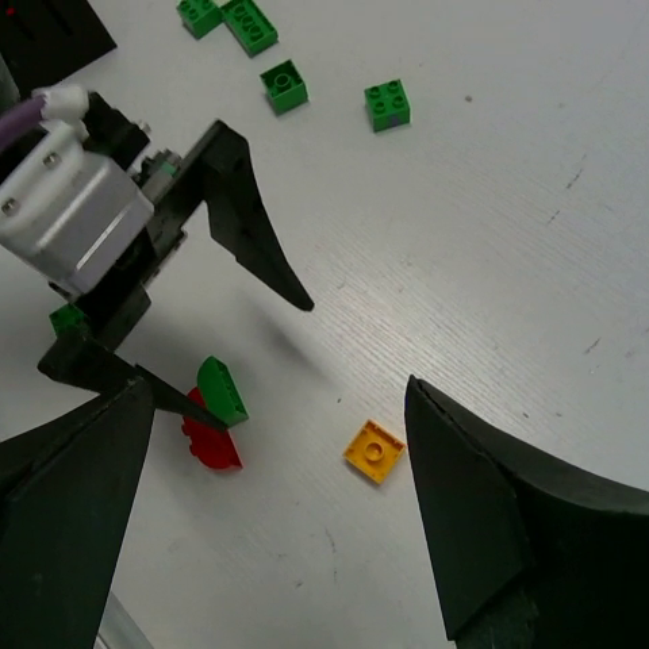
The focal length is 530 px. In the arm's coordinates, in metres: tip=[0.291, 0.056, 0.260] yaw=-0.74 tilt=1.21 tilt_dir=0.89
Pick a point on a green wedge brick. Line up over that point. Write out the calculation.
Green wedge brick: pixel (223, 402)
Spot straight below the gripper: (348, 461)
Error right in the image: about -0.087 m
Error up in the image: about 0.041 m
Image right, in the arm's axes = (cos(yaw), sin(yaw)) = (cos(-0.74), sin(-0.74)) = (0.738, -0.674)
Image up, in the arm's axes = (-sin(yaw), cos(yaw)) = (0.674, 0.738)
Move = error right * image right + error up * image up = -0.087 * (0.738, -0.674) + 0.041 * (0.674, 0.738) = (-0.037, 0.089) m
Goal = tip + move = (0.291, 0.056) + (-0.037, 0.089) = (0.254, 0.145) m
Length of the move = sqrt((-0.037)^2 + 0.089^2) = 0.096 m
Lined up already (within 0.02 m)? 0.096 >= 0.02, so no
